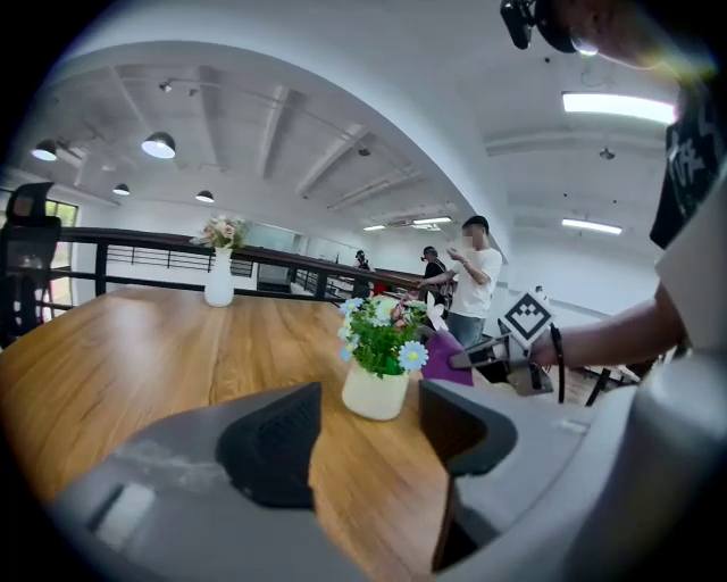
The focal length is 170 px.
camera range to the pot at (x=375, y=391):
222 mm
sensor-to-point (x=376, y=446) distance:
179 mm
point (x=485, y=282) range from camera:
1188 mm
direct distance point (x=485, y=282)–the pot at (x=375, y=391):
1353 mm
